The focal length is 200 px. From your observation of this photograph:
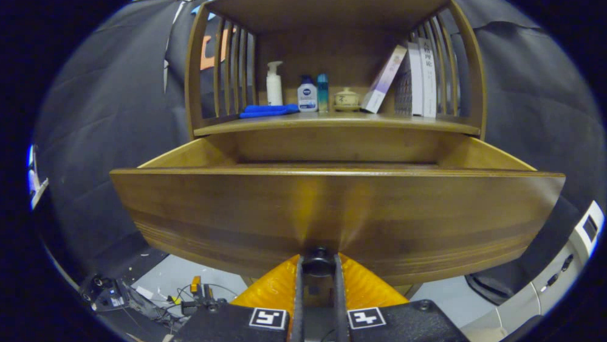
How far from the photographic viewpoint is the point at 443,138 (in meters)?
0.329

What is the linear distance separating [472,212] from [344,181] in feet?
0.358

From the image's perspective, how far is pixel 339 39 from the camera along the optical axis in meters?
0.491

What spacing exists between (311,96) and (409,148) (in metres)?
0.349

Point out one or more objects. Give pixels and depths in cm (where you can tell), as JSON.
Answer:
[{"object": "little ceramic pot", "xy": [346, 100], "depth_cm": 51.4}, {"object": "white pump bottle", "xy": [274, 83], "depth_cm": 52.8}, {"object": "white appliance", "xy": [565, 261]}, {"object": "countertop", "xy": [335, 122], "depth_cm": 28.4}, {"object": "small dark knob", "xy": [317, 259], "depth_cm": 12.0}, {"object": "wooden drawer", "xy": [335, 212], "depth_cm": 12.3}]

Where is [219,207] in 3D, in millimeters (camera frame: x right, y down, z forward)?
(-66, 31, 140)

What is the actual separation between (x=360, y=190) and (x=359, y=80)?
0.574 m

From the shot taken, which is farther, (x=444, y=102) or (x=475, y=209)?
(x=444, y=102)

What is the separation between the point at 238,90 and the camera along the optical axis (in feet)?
1.599

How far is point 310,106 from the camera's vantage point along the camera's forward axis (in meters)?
0.580

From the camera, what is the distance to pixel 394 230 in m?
0.122

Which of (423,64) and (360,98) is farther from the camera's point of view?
(360,98)

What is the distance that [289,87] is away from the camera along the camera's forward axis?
0.598 meters

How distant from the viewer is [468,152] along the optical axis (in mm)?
240

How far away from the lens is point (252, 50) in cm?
52.8

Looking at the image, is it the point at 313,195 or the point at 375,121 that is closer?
the point at 313,195

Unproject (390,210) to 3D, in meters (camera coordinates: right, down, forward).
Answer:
(0.056, 0.029, 0.116)

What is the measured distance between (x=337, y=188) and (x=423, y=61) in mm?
489
